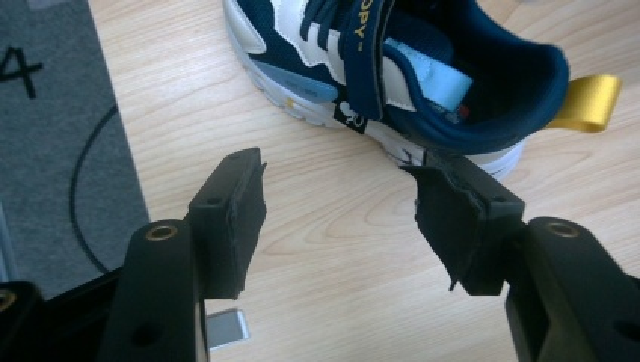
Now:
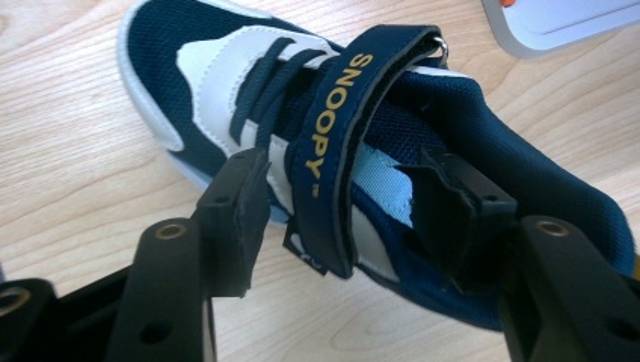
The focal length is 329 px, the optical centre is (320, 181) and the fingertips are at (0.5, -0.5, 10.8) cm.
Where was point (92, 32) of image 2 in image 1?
out of view
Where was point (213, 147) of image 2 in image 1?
[288, 45]
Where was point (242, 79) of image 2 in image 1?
out of view
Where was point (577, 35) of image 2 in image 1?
out of view
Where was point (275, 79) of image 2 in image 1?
out of view
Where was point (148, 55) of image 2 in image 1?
out of view
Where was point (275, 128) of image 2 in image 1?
[332, 25]
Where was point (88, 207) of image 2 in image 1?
[188, 110]
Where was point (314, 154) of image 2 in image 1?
[359, 23]
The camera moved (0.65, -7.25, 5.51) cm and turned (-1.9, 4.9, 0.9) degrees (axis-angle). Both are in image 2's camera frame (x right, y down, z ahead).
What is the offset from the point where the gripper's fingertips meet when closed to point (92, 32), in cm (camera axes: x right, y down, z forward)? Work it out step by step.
Match in image 1: out of view, so can't triangulate
Depth by eye ≈ 17.7 cm
Right of the camera ≈ -12.4 cm
Down from the camera ≈ -8.1 cm
Offset = (right, down, depth) - fingertips = (-12.4, -8.1, 17.7) - (0.5, -0.5, 10.8) = (-12.9, -7.6, 6.9) cm
Between the fingers? no
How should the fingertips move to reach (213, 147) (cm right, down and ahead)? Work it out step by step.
Match in image 1: (288, 45)
Lens distortion: small
Without the rotation = (288, 45) rotated by (1.9, -4.9, -0.9) degrees = (256, 31)
Parallax in y = 31 - 147 = -116 px
Pixels from centre = 31 - 181 = -150 px
Depth = (focal length · move down - pixels from centre · move ahead) / parallax = (329 · (-7.25) - (-150) · 5.51) / (-116) = (-2385.25 - (-826.5)) / (-116) = -1558.75 / (-116) = 13.4 cm
Right of the camera = (x - centre x) · depth / focal length = (213 - 320) · 13.4 / 329 = -4.4 cm
Down from the camera = (y - centre y) · depth / focal length = (147 - 181) · 13.4 / 329 = -1.4 cm
Offset = (right, down, depth) - fingertips = (-4.4, -1.4, 13.4) - (0.5, -0.5, 10.8) = (-4.9, -0.9, 2.6) cm
Between the fingers? no
